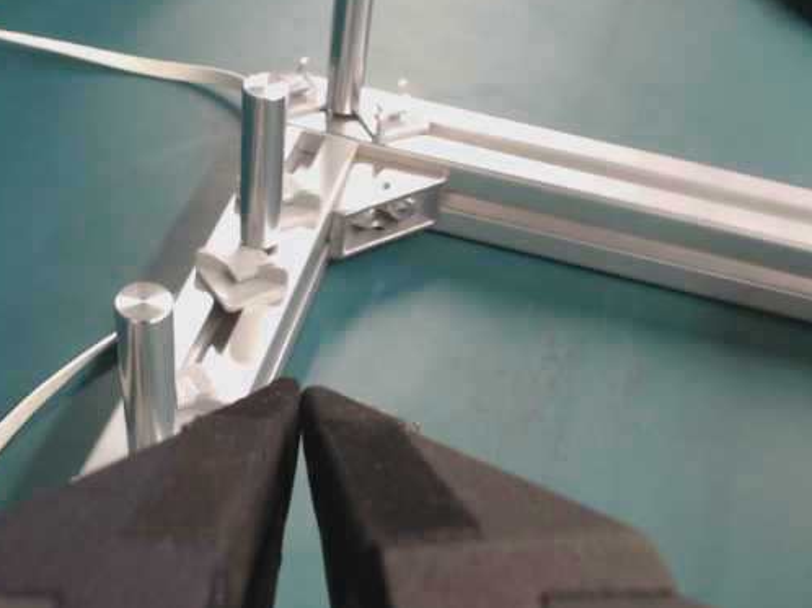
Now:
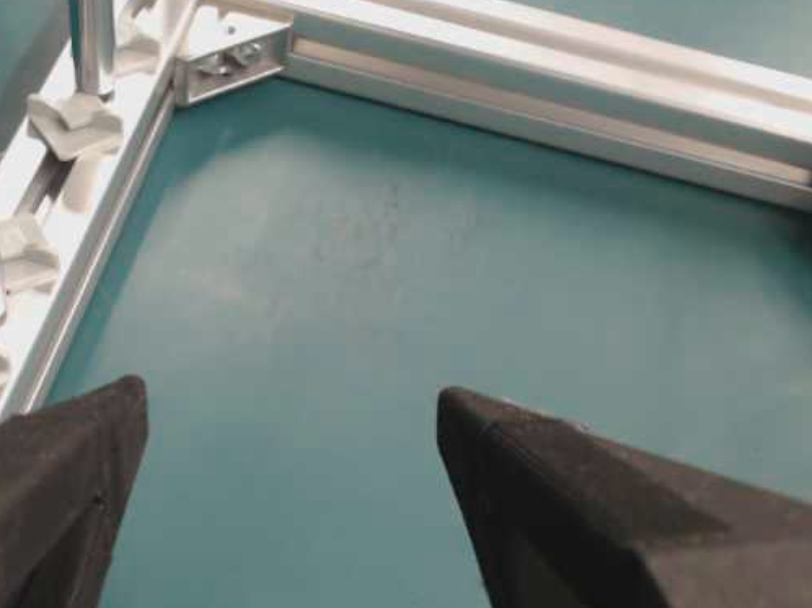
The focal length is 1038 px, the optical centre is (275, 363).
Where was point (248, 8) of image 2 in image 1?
[404, 165]
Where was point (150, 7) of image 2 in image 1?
[308, 165]
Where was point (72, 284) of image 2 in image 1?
hidden
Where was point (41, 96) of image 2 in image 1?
[209, 250]
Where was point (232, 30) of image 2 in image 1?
[387, 185]
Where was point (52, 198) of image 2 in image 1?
[218, 348]
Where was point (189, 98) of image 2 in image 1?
[344, 251]
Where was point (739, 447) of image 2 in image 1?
out of view
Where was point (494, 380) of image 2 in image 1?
[670, 541]
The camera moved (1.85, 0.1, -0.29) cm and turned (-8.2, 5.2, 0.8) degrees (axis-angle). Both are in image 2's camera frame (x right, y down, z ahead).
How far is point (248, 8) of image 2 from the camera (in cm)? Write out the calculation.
Same point in image 1: (404, 165)
Lens distortion: small
With the camera's turn undone = (404, 165) rotated by (8.2, -5.2, -0.8) degrees = (308, 6)
Disparity in x = 308 − 248 = 60 px
Pixels from centre = 308 − 275 = 33 px
Depth = (focal length × move right − pixels from centre × move ahead) ÷ disparity = (1038 × 1.85 − 33 × (-0.29)) ÷ 60 = (1920.3 − (-9.57)) ÷ 60 = 1929.87 ÷ 60 = 32.2 cm
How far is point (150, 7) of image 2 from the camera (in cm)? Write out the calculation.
Same point in image 1: (308, 165)
Lens distortion: small
With the camera's turn undone = (308, 165) rotated by (8.2, -5.2, -0.8) degrees = (209, 5)
Disparity in x = 209 − 150 = 59 px
Pixels from centre = 209 − 275 = -66 px
Depth = (focal length × move right − pixels from centre × move ahead) ÷ disparity = (1038 × 1.85 − (-66) × (-0.29)) ÷ 59 = (1920.3 − 19.14) ÷ 59 = 1901.16 ÷ 59 = 32.2 cm
